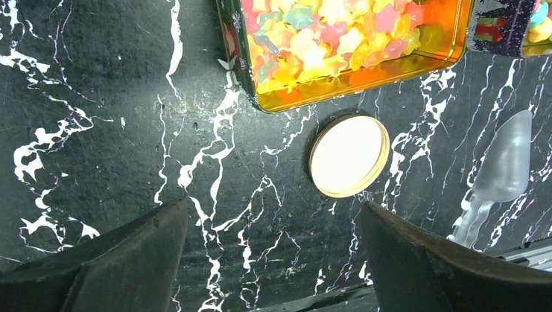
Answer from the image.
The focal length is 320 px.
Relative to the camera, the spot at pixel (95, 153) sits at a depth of 0.23 metres.
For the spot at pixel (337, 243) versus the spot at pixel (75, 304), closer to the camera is the spot at pixel (75, 304).
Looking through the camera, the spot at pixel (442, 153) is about 0.37 metres away.
